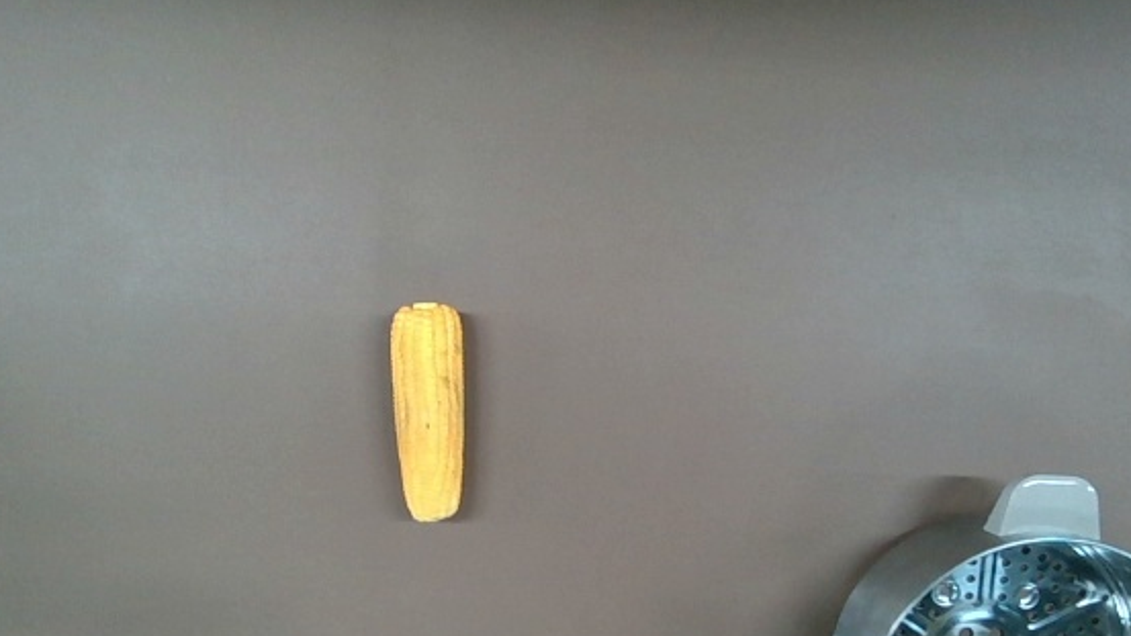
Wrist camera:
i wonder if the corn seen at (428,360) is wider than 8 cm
no
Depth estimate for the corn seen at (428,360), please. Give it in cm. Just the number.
54.7
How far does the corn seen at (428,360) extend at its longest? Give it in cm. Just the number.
15.4
